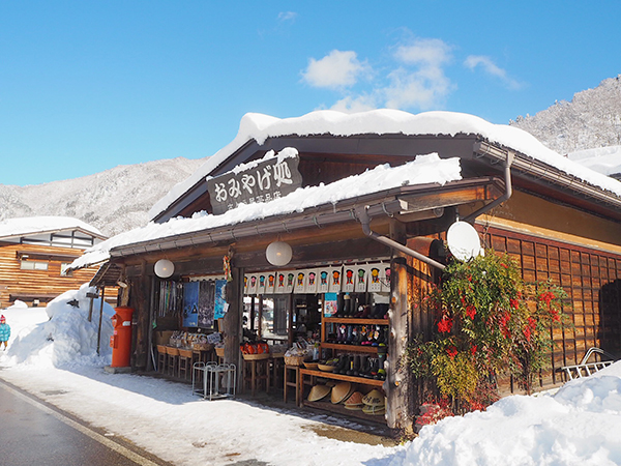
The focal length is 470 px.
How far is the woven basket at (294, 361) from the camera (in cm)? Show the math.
Edge pixels: (284, 359), (303, 360)
Real span ≈ 38.0 cm
Apparent span = √((303 − 284)² + (360 − 359)²) = 19 px
Distance = focal length × real span ÷ apparent span = 470 × 38.0 ÷ 19 = 940.0 cm
